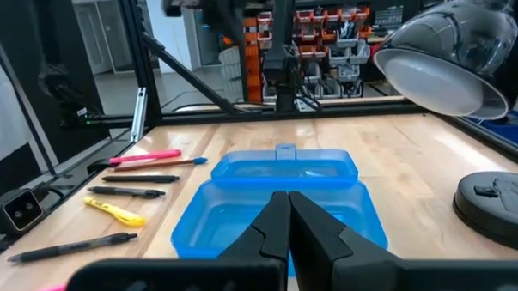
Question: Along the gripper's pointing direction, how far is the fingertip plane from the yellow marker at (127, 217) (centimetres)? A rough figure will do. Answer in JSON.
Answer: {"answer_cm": 23}

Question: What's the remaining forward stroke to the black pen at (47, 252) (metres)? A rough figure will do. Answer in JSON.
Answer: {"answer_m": 0.18}

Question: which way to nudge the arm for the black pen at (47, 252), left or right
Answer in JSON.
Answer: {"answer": "left"}

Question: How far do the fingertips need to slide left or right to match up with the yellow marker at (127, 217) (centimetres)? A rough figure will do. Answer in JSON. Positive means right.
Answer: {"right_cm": -19}

